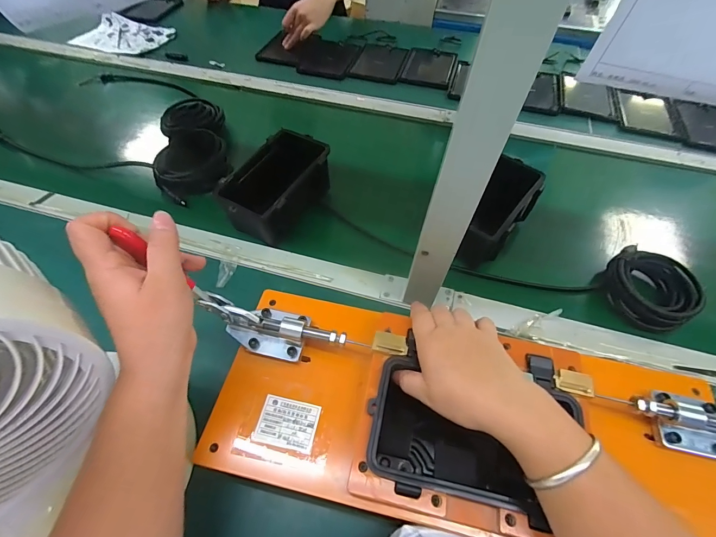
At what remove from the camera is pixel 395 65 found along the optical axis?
0.841 meters

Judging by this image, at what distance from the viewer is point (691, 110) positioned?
0.745m

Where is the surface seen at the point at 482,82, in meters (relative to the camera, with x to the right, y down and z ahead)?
(0.083, -0.124, 0.235)

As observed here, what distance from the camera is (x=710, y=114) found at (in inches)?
28.44

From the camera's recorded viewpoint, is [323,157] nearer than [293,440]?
No

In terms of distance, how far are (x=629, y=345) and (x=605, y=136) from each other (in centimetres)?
48.3

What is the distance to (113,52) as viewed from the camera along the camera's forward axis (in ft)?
2.906

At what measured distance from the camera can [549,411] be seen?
0.259m

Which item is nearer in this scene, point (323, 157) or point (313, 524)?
point (313, 524)

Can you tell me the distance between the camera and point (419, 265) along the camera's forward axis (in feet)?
1.340

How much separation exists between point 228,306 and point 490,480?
0.984 ft

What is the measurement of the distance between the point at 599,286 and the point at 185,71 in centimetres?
95.7

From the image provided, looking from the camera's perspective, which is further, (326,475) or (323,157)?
(323,157)

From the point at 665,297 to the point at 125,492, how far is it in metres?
0.641

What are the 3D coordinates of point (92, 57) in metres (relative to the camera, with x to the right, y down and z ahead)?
(-0.667, -0.530, 0.884)

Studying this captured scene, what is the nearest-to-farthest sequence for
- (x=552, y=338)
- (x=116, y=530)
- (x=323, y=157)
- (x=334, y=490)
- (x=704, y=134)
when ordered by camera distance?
(x=116, y=530), (x=334, y=490), (x=552, y=338), (x=323, y=157), (x=704, y=134)

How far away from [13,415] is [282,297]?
0.230 metres

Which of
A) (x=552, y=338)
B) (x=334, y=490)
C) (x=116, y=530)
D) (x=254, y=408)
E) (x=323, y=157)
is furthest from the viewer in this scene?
(x=323, y=157)

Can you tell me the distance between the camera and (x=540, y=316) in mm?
478

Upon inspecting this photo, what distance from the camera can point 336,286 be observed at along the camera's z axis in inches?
19.85

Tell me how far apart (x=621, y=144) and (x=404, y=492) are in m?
0.776

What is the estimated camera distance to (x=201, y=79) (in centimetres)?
84.2

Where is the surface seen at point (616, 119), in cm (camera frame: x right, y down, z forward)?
(52.7, -30.3, 72.0)
